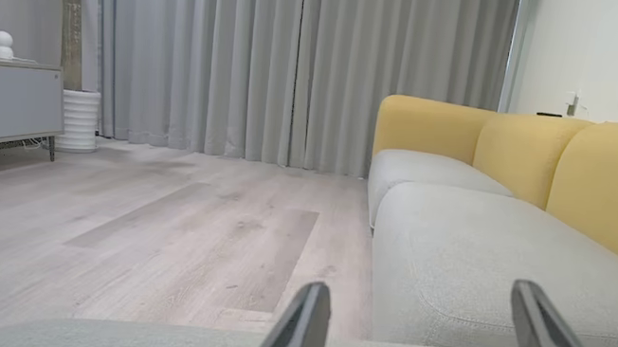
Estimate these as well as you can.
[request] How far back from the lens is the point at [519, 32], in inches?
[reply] 127.9
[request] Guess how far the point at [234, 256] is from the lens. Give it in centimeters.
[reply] 167.6
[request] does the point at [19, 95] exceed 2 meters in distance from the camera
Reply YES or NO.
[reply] YES
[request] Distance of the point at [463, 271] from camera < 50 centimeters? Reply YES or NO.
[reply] NO
